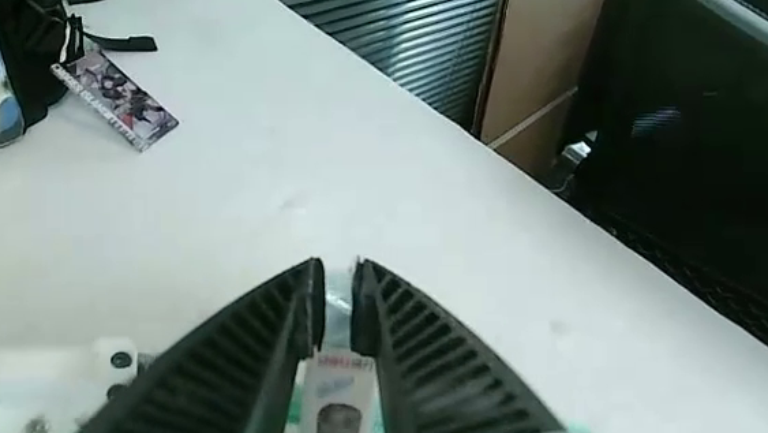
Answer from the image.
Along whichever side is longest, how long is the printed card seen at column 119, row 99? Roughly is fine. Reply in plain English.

The physical length of the printed card seen at column 119, row 99 comes to roughly 4 inches.

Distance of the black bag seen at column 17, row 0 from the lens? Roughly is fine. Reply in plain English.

The black bag seen at column 17, row 0 sits 18 inches from the camera.

